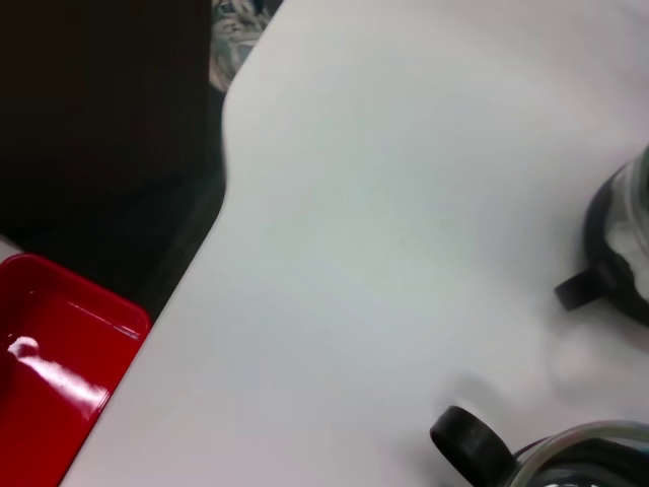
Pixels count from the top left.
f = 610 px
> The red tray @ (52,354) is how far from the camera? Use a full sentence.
The distance from the camera to the red tray @ (52,354) is 74.0 centimetres.
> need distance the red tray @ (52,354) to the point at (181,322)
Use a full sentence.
From the red tray @ (52,354) to the point at (181,322) it is 58.8 centimetres.
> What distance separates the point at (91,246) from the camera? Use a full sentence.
The point at (91,246) appears at a camera distance of 111.6 centimetres.
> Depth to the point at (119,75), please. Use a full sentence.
The range from the camera to the point at (119,75) is 78.6 centimetres.
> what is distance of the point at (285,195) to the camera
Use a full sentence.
Looking through the camera, the point at (285,195) is about 25.6 centimetres away.
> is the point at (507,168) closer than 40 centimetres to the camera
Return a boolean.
True
